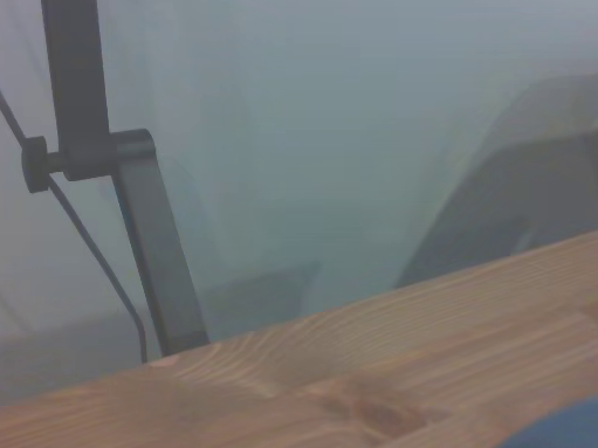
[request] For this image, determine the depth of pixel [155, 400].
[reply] About 32.6 cm.
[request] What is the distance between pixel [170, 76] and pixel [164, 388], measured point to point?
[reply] About 34.0 cm.
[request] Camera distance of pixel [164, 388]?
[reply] About 33.2 cm.
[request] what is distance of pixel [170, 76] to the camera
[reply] About 60.3 cm.
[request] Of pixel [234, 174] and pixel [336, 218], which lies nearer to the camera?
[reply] Pixel [234, 174].
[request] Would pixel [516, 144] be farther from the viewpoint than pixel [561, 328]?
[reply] Yes.
